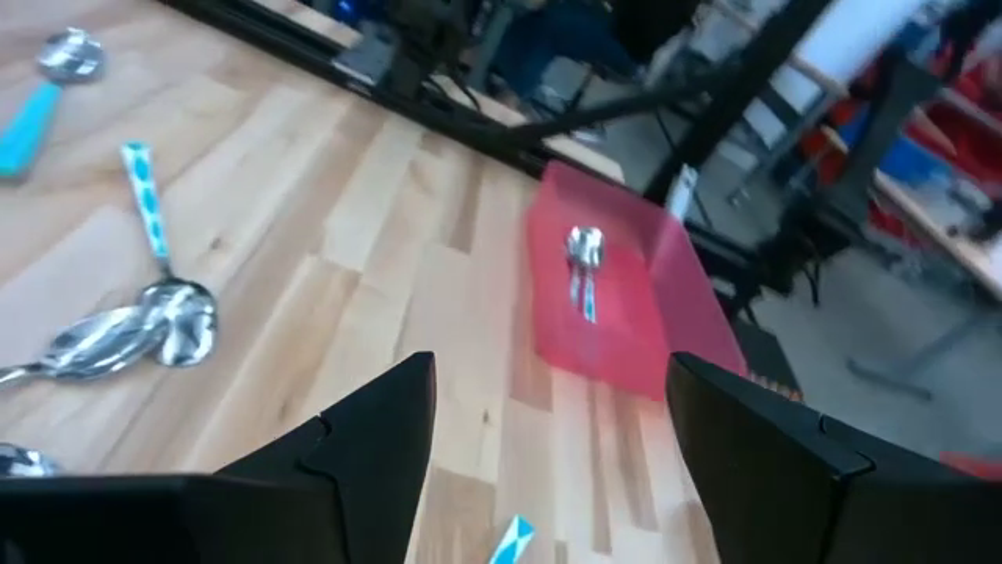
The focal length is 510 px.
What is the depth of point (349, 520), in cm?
6.3
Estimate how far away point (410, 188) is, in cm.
52.7
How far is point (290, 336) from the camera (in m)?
0.34
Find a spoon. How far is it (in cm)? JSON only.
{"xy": [179, 300], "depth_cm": 30.7}
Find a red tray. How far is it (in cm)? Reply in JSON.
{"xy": [659, 315], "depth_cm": 58.1}
